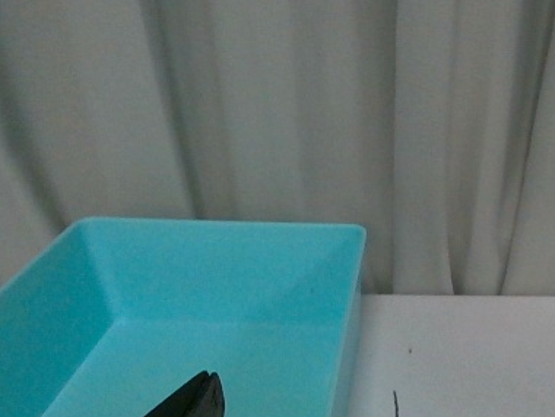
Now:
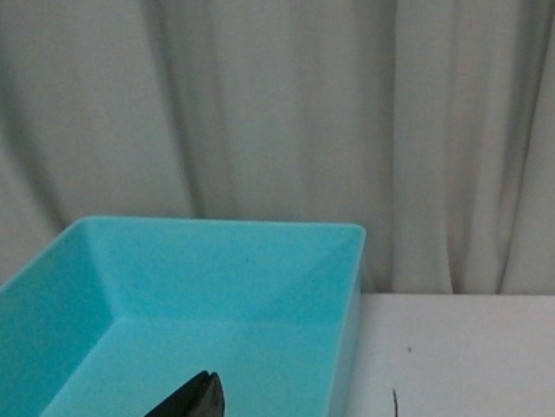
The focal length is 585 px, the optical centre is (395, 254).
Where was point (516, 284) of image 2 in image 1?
[517, 285]
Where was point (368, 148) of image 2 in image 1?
[369, 149]
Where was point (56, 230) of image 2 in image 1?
[55, 231]
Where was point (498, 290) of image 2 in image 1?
[499, 291]
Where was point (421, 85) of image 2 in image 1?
[422, 85]
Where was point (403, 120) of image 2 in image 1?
[404, 121]
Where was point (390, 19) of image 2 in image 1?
[391, 19]
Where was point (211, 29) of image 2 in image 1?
[211, 30]
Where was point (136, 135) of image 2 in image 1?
[136, 136]
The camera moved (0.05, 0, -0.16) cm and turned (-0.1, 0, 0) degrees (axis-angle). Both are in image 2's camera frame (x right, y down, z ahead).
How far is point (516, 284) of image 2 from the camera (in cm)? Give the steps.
Match in image 1: (517, 285)
Lens distortion: small
Corrected for the turn = (517, 285) rotated by (0.1, 0, 0) degrees = (517, 284)
Disparity in x = 517 - 516 = 1 px, too small to triangulate
Estimated depth ≈ 56.8 cm
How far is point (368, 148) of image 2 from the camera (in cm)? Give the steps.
Match in image 1: (369, 149)
Lens distortion: small
Corrected for the turn = (369, 149) rotated by (0.1, 0, 0) degrees = (369, 148)
Disparity in x = 369 - 368 = 1 px, too small to triangulate
Estimated depth ≈ 49.0 cm
